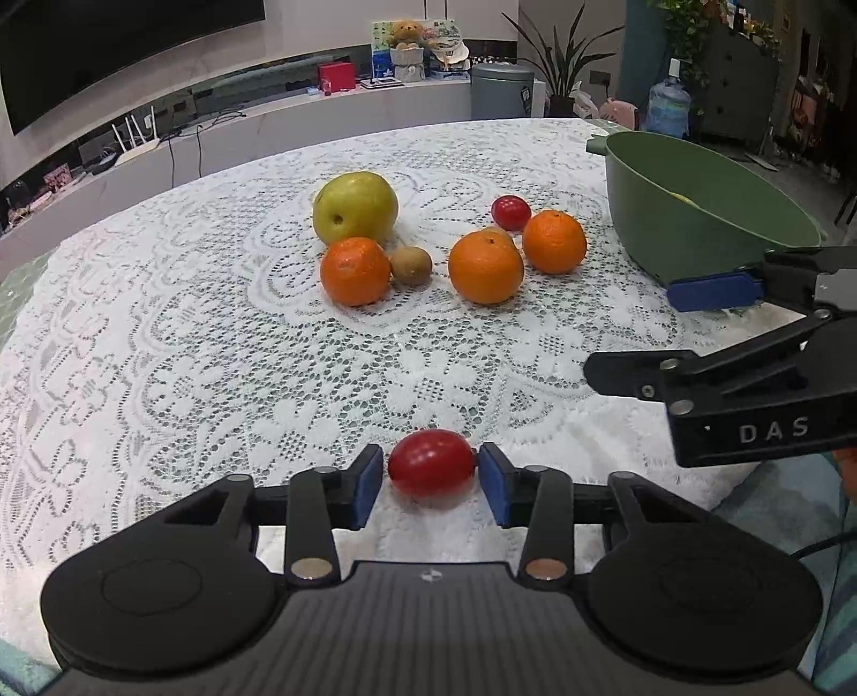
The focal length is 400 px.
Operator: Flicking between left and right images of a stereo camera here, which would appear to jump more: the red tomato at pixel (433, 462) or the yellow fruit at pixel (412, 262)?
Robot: The red tomato
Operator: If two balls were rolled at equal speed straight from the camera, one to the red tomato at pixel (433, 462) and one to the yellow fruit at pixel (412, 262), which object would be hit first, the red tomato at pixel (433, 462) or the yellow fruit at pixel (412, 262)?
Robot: The red tomato
